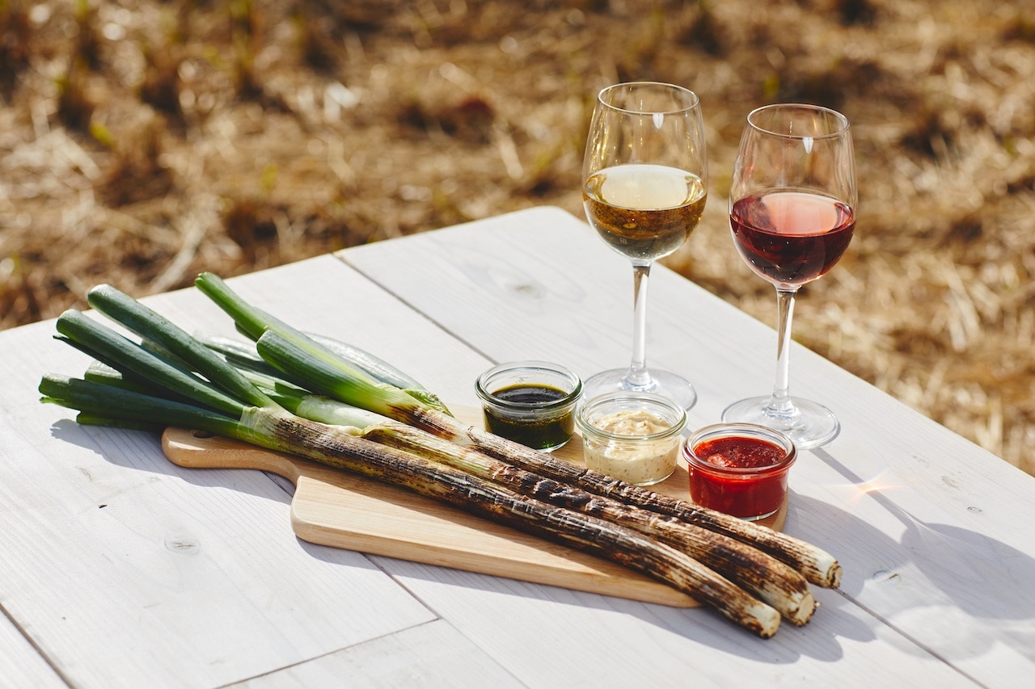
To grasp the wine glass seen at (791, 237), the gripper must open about 72 millimetres.
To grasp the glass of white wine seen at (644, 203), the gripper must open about 75 millimetres.
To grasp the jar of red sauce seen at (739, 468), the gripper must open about 63 millimetres.
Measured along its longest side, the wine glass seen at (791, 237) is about 209 millimetres.
